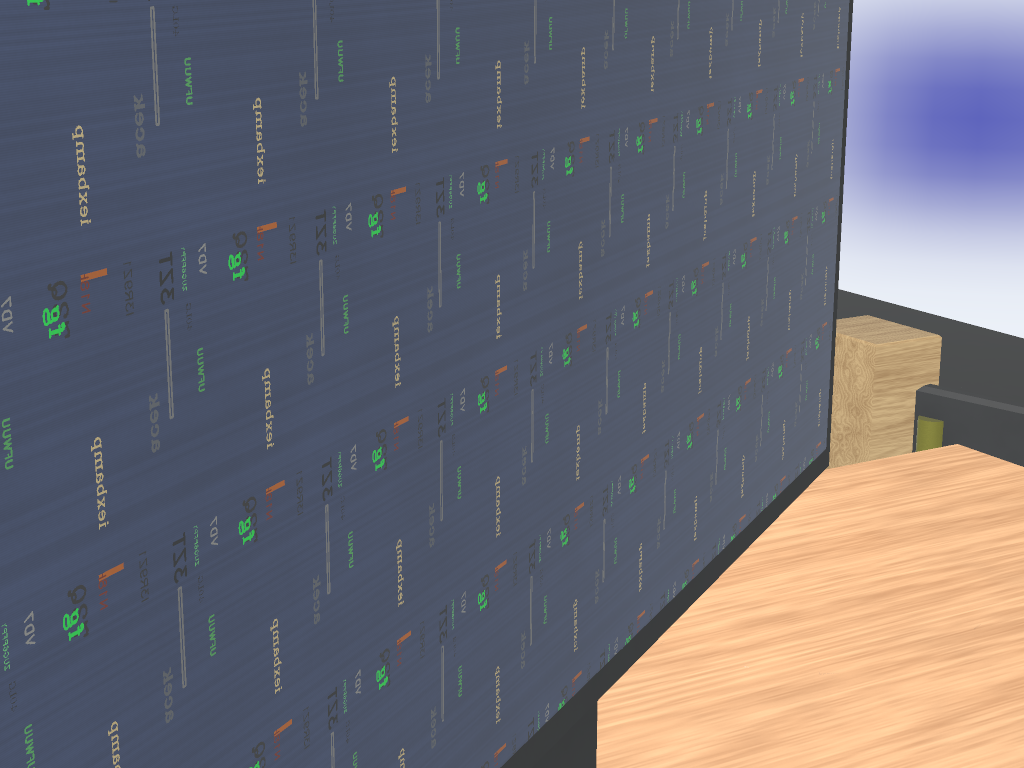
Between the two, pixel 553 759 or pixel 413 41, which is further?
pixel 553 759

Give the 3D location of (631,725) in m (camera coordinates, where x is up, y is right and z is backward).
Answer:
(-0.171, 0.060, -0.874)

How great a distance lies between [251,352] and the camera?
365mm

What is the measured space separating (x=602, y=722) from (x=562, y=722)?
0.331m

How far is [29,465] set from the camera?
1.001 feet

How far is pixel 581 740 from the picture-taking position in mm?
598

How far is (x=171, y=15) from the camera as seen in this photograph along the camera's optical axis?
0.328 meters

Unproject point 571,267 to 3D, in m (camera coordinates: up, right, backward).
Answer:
(0.034, 0.018, -0.517)

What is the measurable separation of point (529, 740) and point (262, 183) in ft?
0.761

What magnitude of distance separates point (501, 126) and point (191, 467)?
0.505ft

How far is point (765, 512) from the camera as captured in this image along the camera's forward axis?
2.431 feet

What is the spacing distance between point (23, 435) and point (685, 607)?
39.0cm

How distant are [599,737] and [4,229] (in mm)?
616

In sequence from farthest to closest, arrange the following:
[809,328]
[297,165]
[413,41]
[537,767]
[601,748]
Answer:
[601,748] > [809,328] > [537,767] > [413,41] > [297,165]

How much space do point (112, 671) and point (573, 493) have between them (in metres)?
0.227

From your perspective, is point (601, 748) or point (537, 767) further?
point (601, 748)

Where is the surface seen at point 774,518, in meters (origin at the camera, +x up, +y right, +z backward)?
(-0.058, 0.113, -0.755)

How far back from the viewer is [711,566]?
2.229ft

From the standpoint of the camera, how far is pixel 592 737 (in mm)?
607

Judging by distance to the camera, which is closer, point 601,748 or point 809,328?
point 809,328

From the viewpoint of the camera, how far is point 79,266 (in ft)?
1.022

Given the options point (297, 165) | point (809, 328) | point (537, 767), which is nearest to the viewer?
point (297, 165)

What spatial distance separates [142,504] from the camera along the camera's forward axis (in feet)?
1.104
